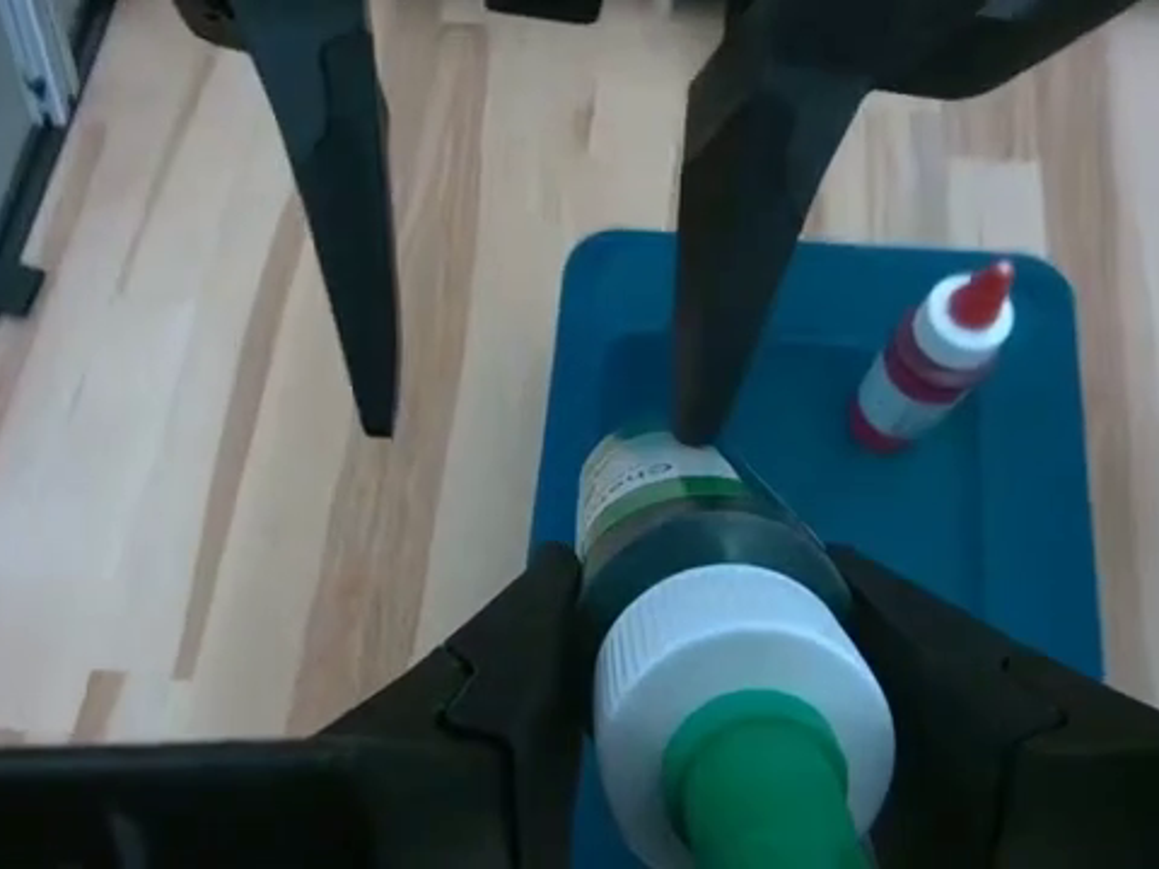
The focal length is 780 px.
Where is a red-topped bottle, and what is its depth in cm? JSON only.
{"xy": [928, 363], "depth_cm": 25.5}
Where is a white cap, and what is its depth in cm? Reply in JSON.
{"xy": [723, 633], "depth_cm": 6.6}
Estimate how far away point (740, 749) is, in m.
0.06
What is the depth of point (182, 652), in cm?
32.1
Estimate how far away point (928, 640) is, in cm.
7.5
